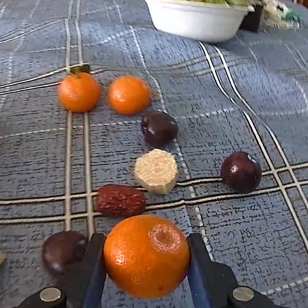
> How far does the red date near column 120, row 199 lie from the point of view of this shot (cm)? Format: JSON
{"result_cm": 16.4}
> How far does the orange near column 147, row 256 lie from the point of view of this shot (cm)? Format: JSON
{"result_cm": 9.5}
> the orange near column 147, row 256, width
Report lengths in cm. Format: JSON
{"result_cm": 3.3}
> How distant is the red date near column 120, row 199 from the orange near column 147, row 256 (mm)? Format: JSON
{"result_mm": 72}
